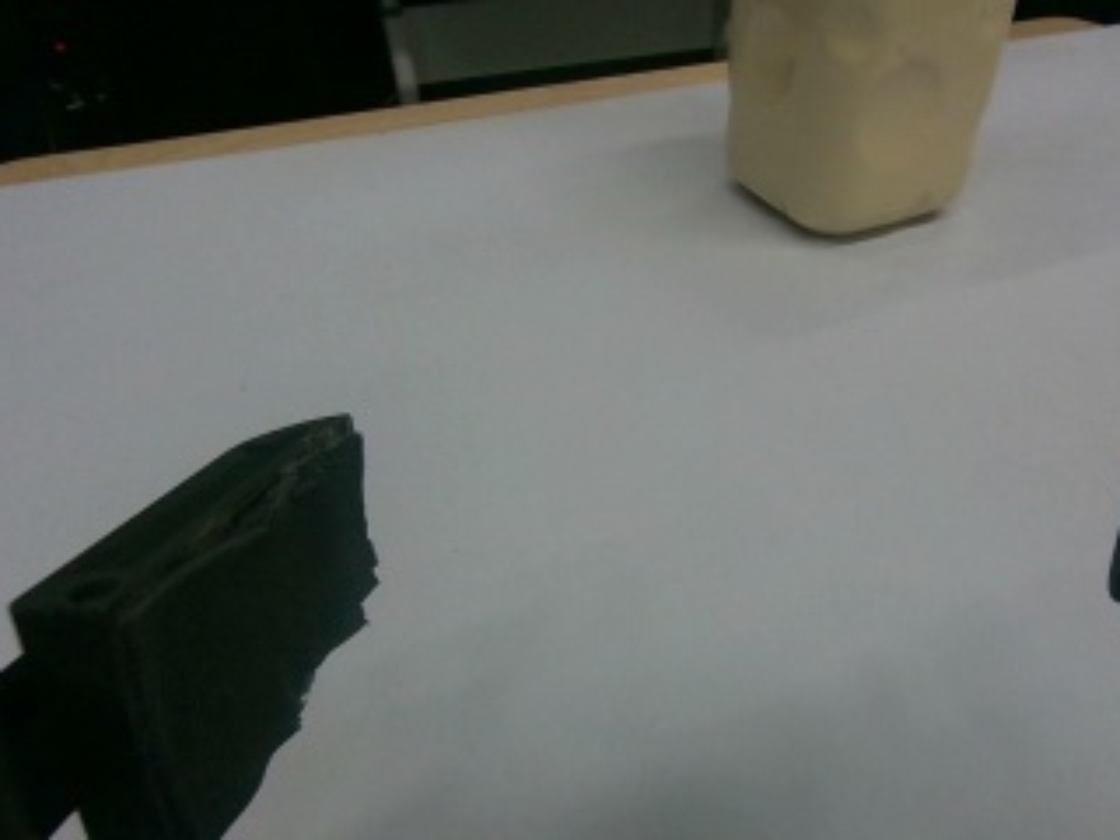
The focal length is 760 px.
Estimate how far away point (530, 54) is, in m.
1.671
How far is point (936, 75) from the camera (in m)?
0.265
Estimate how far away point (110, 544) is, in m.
0.063
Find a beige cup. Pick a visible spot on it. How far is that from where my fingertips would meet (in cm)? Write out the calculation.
Where the fingertips would meet: pixel (737, 464), depth ≈ 11.2 cm
Beige cup: pixel (862, 75), depth ≈ 25.4 cm
Forward = object depth − fingertip depth = 25.4 − 11.2 = 14.2 cm
Right of the fingertips ≈ 5.6 cm
Down from the fingertips ≈ -12.3 cm
Total distance = √(forward² + right² + down²) = √(14.2² + 5.6² + (-12.3)²) = 19.6 cm
